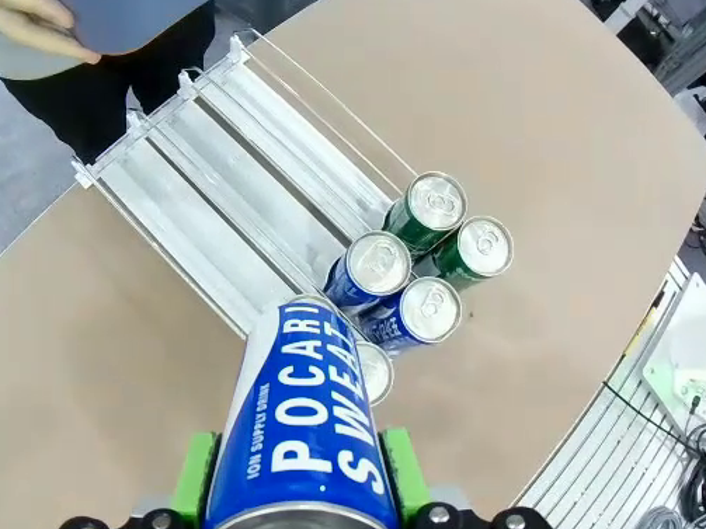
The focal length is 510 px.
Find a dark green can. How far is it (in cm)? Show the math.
Pixel: (430, 211)
Opposite edges: (406, 192), (448, 231)
Size in the image = √((448 - 406)² + (231 - 192)²) = 57 px
Real size ≈ 4.7 cm
Depth = focal length · real size / size in the image = 510 · 4.7 / 57 = 42.1 cm
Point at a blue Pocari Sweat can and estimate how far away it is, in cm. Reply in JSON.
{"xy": [302, 519], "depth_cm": 9.8}
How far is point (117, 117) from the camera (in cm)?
78.1
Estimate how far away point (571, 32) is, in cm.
63.0
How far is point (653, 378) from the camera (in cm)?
68.1
